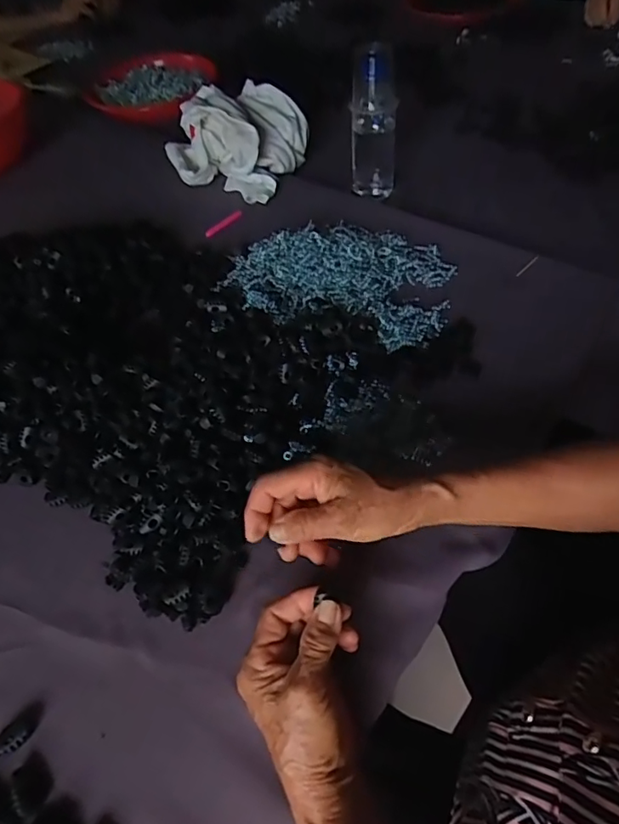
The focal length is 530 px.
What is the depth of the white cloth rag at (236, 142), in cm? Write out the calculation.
Endpoints: (164, 146), (307, 146)
Physical size ≈ 21.1 cm
Size in pixels = 307 − 164 = 143 px
Distance = focal length × physical size / size in pixels = 530 × 21.1 / 143 = 78.2 cm
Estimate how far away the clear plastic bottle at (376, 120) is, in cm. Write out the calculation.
Endpoints: (373, 42), (373, 197)
Physical size ≈ 20.8 cm
Size in pixels = 197 − 42 = 155 px
Distance = focal length × physical size / size in pixels = 530 × 20.8 / 155 = 71.1 cm
